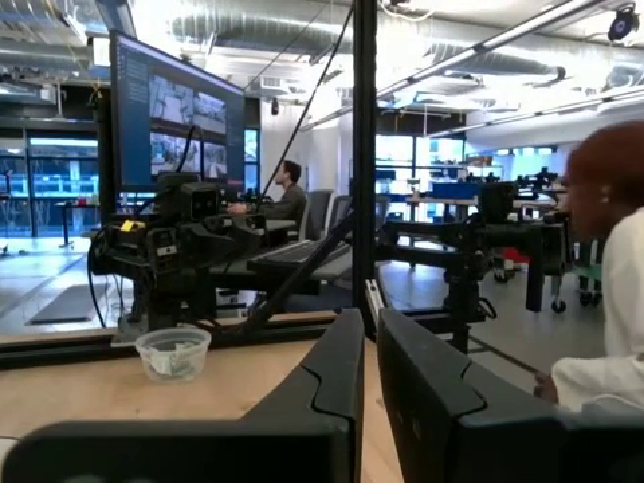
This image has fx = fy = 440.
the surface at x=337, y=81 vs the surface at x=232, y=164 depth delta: 10.1 feet.
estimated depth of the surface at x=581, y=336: 10.3 feet.
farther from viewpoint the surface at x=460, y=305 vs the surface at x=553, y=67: The surface at x=553, y=67.
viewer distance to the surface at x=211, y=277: 3.6 feet.
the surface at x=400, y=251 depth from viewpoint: 3.1 feet.
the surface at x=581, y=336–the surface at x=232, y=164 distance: 9.3 feet.
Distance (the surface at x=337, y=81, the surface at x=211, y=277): 13.6 feet.
